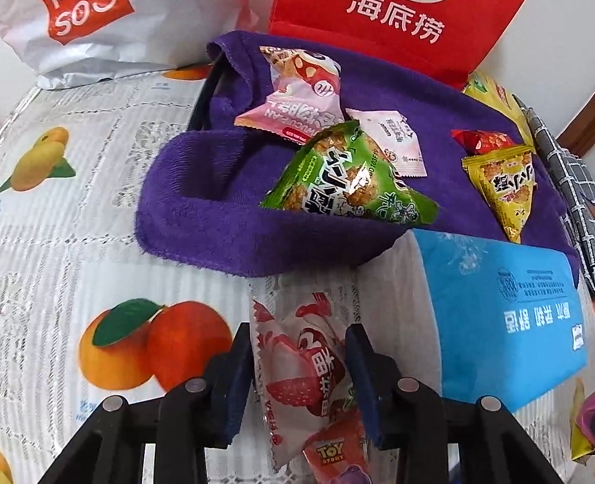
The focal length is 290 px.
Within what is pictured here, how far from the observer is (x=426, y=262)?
0.101 m

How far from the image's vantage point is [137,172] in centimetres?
15.7

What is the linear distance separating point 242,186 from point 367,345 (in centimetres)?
11.3

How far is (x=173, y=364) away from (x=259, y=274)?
60mm

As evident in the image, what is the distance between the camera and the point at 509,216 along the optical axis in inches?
7.58

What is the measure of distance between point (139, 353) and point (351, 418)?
101mm

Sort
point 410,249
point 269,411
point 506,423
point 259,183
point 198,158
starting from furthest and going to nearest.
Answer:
point 259,183 → point 198,158 → point 410,249 → point 269,411 → point 506,423

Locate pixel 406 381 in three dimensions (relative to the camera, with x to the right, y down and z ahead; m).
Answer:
(0.033, 0.042, 0.074)

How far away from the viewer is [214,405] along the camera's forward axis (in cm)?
6.9

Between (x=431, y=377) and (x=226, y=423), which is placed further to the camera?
(x=431, y=377)

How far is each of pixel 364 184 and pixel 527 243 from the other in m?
0.197

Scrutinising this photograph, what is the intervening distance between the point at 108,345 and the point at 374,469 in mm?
147

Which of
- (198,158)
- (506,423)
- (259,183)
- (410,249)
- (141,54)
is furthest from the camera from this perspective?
(141,54)

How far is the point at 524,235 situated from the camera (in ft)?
0.678

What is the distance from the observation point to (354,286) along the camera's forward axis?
5.99 inches

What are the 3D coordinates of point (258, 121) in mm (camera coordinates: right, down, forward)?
(-23, -71, 155)

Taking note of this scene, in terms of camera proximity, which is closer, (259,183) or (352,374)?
(352,374)

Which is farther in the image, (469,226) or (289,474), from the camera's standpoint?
(469,226)

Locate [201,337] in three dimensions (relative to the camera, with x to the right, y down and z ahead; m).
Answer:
(-0.046, 0.045, 0.124)

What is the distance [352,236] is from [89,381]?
147 mm

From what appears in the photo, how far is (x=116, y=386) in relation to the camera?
0.102m

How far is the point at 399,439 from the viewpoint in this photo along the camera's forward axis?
6.0 centimetres

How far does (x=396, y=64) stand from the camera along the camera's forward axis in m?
0.240
